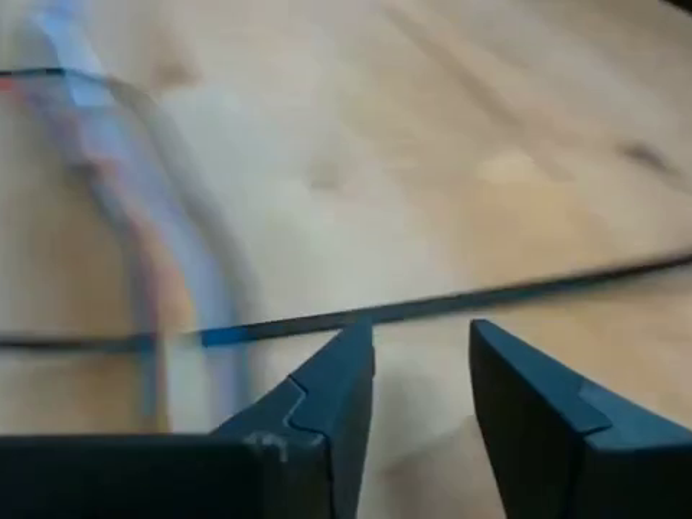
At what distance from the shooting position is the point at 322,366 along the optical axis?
77mm

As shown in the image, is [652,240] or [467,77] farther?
[467,77]

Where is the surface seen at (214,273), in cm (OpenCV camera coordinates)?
(-4.2, 0.4, 15.4)

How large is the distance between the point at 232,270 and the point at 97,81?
0.143 meters

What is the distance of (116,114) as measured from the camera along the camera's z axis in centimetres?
21.2

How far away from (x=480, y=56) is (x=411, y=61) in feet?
0.090

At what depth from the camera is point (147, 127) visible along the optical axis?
0.202 meters

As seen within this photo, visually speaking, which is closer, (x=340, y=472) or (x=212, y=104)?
(x=340, y=472)

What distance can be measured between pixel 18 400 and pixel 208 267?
0.218 feet

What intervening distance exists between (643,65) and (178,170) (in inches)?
6.93

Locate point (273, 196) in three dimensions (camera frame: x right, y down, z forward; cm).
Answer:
(-2.5, -2.2, 16.5)

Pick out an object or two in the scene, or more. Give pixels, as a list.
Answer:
- thin black strand [597,281]

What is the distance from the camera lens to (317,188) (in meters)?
0.163

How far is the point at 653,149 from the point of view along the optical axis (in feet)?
0.458

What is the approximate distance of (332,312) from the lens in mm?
136

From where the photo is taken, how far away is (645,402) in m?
0.104

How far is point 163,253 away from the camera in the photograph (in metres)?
0.163

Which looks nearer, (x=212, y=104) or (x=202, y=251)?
(x=202, y=251)
